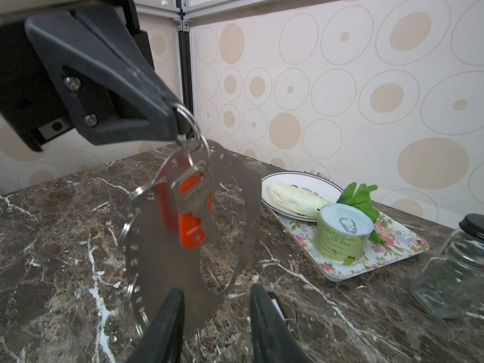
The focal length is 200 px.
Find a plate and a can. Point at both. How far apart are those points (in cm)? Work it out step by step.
Plate: at (311, 183), depth ≈ 51.6 cm
Can: at (343, 225), depth ≈ 31.2 cm
Gap across the image ≈ 7.3 cm
Depth gap = 51.6 - 31.2 = 20.4 cm
Total distance = sqrt(gap across the image^2 + depth gap^2) = sqrt(7.3^2 + 20.4^2) = 21.7 cm
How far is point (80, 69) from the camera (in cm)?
9.7
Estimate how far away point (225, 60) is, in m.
0.702
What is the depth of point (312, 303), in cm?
27.5
